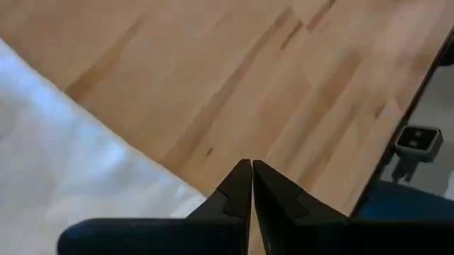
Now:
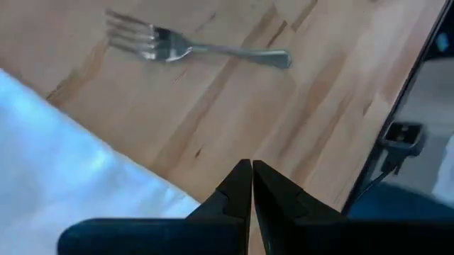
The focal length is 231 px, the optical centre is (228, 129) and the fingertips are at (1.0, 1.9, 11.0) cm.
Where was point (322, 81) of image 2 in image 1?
[335, 83]
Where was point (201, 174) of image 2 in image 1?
[212, 172]
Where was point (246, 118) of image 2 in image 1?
[258, 118]
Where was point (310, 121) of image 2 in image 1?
[320, 124]
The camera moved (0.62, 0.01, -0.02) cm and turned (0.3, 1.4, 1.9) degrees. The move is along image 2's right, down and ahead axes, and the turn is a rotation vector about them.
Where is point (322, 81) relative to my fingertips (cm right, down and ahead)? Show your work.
Match in image 1: (335, 83)
Lens distortion: small
With the camera's turn undone = (335, 83) rotated by (-0.3, -1.4, -1.9) degrees = (327, 81)
Parallax in x = 327 - 322 = 5 px, too small to triangulate
Depth ~ 29.9 cm
Right of the camera = (x - centre x) * depth / focal length = (322 - 228) * 29.9 / 231 = 12.2 cm
Down from the camera = (y - centre y) * depth / focal length = (81 - 129) * 29.9 / 231 = -6.2 cm
From the fingertips = (right, down, depth) - fingertips = (12.2, -6.2, 29.9) - (1.0, 1.9, 11.0) = (11.2, -8.1, 18.9) cm
Between the fingers? no
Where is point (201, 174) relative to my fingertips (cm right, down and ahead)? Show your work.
Match in image 1: (212, 172)
Lens distortion: small
With the camera's turn undone = (212, 172) rotated by (-0.3, -1.4, -1.9) degrees = (208, 174)
Parallax in x = 208 - 201 = 7 px, too small to triangulate
Depth ~ 22.7 cm
Right of the camera = (x - centre x) * depth / focal length = (201 - 228) * 22.7 / 231 = -2.7 cm
Down from the camera = (y - centre y) * depth / focal length = (174 - 129) * 22.7 / 231 = 4.4 cm
From the fingertips = (right, down, depth) - fingertips = (-2.7, 4.4, 22.7) - (1.0, 1.9, 11.0) = (-3.7, 2.5, 11.7) cm
Between the fingers? no
